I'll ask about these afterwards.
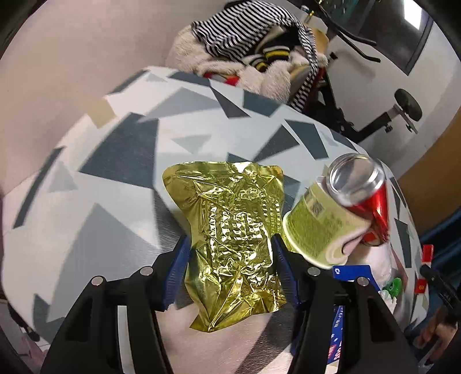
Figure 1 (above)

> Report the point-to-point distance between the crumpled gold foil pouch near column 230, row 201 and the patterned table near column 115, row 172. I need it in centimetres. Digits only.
15.4
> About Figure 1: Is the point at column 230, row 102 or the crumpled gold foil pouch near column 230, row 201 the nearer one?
crumpled gold foil pouch near column 230, row 201
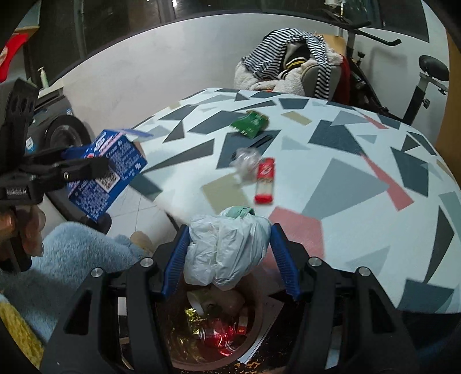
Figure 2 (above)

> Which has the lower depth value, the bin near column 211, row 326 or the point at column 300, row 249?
point at column 300, row 249
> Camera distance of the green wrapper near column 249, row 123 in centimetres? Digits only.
33.5
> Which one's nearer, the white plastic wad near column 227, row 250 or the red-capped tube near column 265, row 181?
white plastic wad
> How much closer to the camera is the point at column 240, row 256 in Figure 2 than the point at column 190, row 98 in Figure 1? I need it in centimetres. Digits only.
21.6
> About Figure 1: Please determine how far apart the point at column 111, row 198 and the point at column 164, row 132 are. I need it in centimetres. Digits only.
12.7
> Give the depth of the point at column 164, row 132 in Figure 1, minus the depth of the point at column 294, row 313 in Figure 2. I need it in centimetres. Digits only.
-18.1
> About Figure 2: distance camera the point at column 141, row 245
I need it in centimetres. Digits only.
61.8
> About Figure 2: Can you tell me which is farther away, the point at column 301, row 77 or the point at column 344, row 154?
point at column 301, row 77
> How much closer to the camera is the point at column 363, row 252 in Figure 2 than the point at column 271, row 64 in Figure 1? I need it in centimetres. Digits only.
34.6
